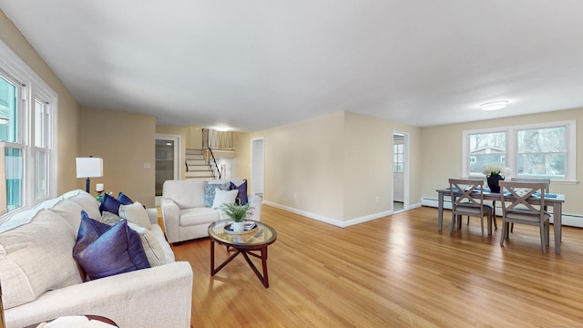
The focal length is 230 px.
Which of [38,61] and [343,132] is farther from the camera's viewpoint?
[343,132]

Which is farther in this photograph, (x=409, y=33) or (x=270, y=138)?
(x=270, y=138)

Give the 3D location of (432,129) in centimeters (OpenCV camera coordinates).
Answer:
(387, -94, 626)

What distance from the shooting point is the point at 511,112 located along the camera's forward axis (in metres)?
4.56

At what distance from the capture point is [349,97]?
3553 millimetres

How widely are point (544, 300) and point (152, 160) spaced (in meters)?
6.27

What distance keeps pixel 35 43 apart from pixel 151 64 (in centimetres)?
88

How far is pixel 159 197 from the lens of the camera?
6.38 m

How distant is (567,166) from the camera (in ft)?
14.4

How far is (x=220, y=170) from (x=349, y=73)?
7311 mm

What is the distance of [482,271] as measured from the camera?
2.62 m

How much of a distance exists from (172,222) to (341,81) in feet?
10.1

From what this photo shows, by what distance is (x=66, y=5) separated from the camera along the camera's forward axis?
1.51m

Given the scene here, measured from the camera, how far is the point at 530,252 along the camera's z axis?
311cm

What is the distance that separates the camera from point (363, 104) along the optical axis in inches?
157

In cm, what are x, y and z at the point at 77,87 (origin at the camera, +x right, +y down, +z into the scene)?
(-304, -108, 323)

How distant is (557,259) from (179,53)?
5096 millimetres

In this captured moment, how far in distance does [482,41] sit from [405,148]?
176 inches

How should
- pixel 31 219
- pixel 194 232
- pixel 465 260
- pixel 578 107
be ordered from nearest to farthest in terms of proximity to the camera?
pixel 31 219 → pixel 465 260 → pixel 194 232 → pixel 578 107

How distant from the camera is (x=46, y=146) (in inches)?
108

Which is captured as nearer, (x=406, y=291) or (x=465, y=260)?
(x=406, y=291)

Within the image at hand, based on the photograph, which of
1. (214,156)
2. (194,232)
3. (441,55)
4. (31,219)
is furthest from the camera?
(214,156)

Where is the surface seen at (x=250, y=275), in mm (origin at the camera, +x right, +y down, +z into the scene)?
(-442, 1217, 2480)
